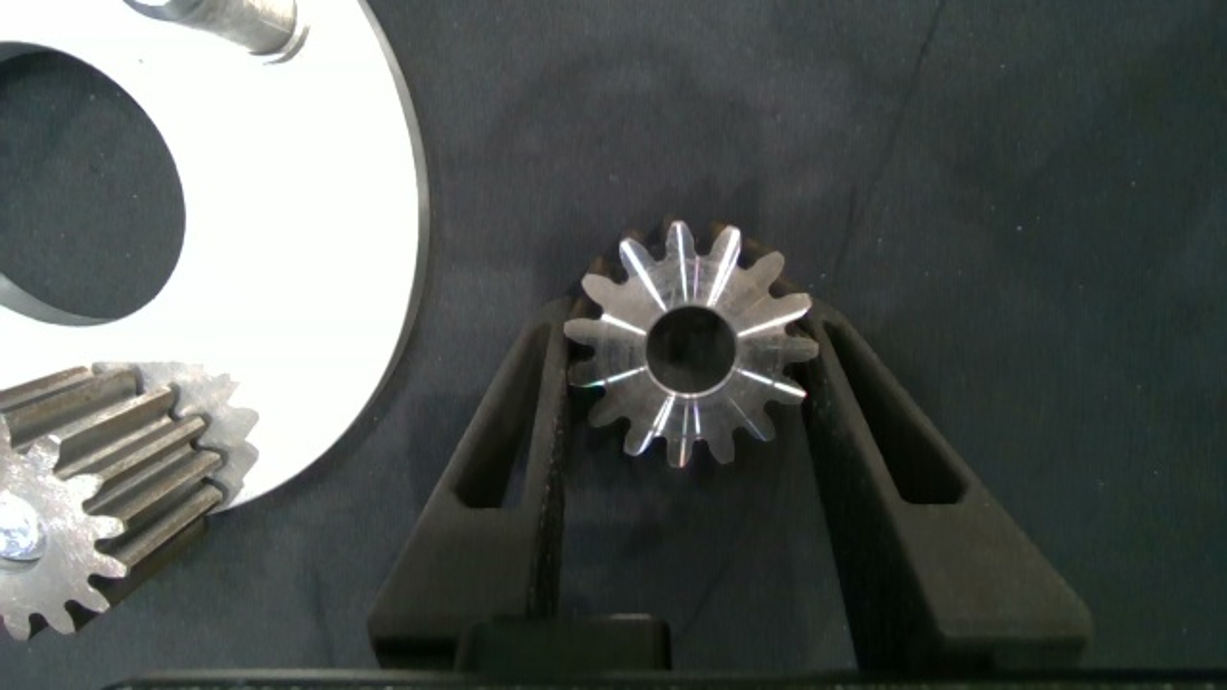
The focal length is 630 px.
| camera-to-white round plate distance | 12 cm |
